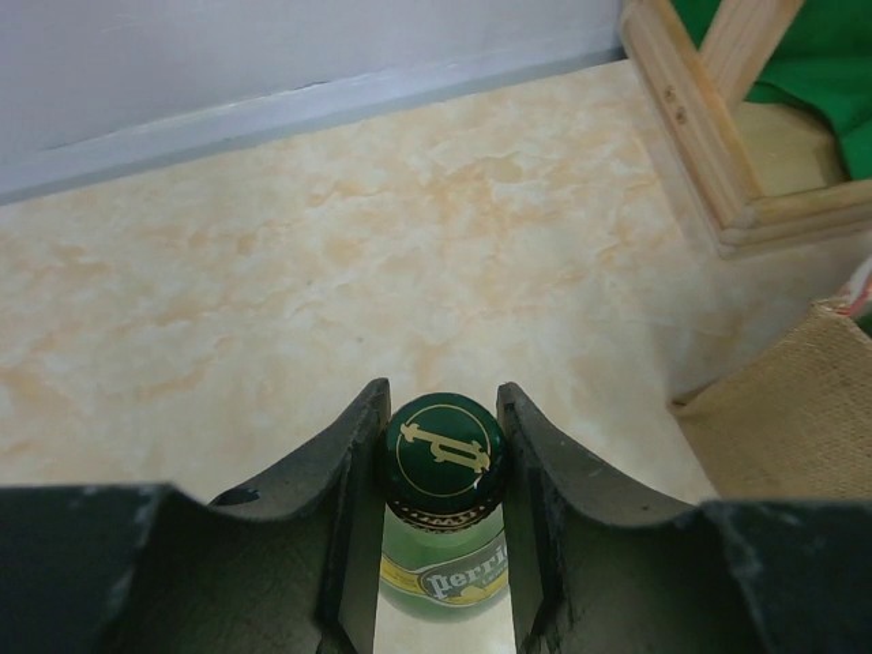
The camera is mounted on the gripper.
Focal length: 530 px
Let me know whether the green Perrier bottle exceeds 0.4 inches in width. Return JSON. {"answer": true}
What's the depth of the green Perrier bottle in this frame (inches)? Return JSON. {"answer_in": 4.5}
